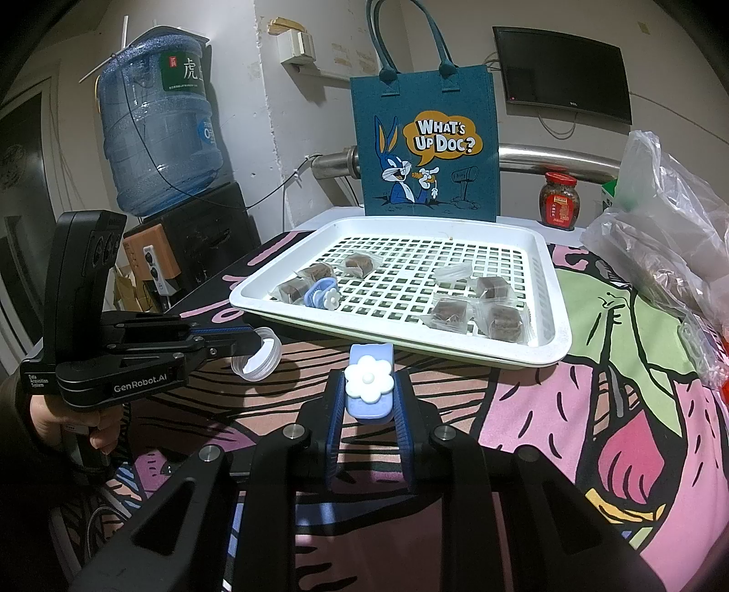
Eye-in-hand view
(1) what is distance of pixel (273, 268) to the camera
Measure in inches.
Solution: 12.8 inches
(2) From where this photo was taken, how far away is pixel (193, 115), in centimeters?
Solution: 37.4 centimeters
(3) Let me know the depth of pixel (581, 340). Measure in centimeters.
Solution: 19.5 centimeters
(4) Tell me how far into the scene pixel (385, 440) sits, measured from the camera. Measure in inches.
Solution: 6.4 inches
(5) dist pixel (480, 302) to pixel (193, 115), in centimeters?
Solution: 59.0 centimeters
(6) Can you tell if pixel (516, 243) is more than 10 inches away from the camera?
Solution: Yes
